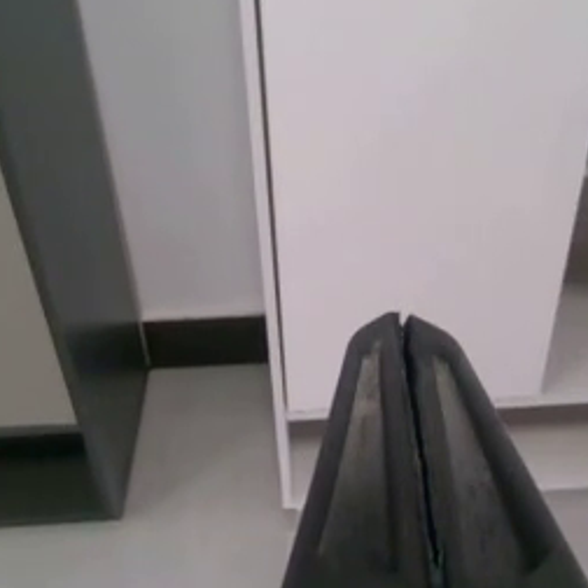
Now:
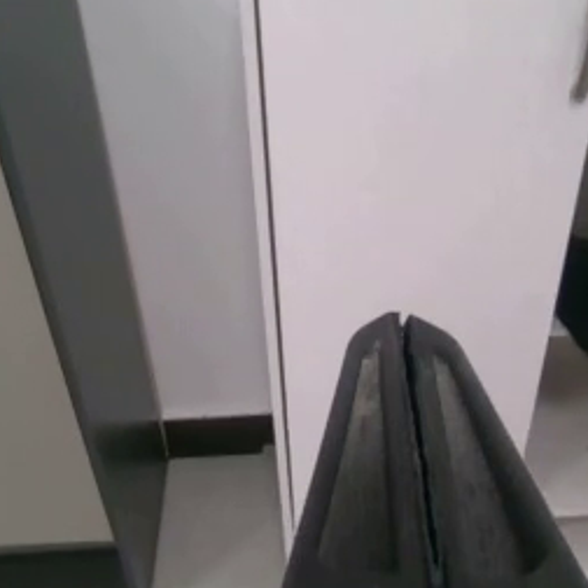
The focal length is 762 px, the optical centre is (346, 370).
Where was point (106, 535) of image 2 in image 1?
[69, 420]
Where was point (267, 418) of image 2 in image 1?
[258, 323]
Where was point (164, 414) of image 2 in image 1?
[144, 315]
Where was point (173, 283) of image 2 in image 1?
[151, 151]
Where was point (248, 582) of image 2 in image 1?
[236, 490]
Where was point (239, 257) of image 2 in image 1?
[225, 119]
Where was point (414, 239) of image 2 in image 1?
[430, 10]
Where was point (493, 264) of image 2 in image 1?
[525, 50]
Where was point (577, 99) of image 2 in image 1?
out of view
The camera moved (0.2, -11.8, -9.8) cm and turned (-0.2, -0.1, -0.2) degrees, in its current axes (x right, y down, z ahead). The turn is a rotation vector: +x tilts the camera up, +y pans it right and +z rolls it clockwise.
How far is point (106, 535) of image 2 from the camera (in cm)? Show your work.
In image 1: (69, 420)
Lens distortion: small
With the camera's turn undone = (69, 420) rotated by (0.2, 0.1, 0.2) degrees = (70, 416)
Parallax in y = 416 − 535 = -119 px
Pixels from centre = 416 − 370 = 46 px
Depth = (focal length × move down − pixels from centre × move ahead) ÷ parallax = (762 × (-11.8) − 46 × (-9.8)) ÷ (-119) = (-8991.6 − (-450.8)) ÷ (-119) = -8540.8 ÷ (-119) = 71.8 cm
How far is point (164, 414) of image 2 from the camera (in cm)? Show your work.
In image 1: (144, 315)
Lens distortion: small
With the camera's turn undone = (144, 315) rotated by (0.2, 0.1, 0.2) degrees = (146, 312)
Parallax in y = 312 − 414 = -102 px
Pixels from centre = 312 − 370 = -58 px
Depth = (focal length × move down − pixels from centre × move ahead) ÷ parallax = (762 × (-11.8) − (-58) × (-9.8)) ÷ (-102) = (-8991.6 − 568.4) ÷ (-102) = -9560 ÷ (-102) = 93.7 cm
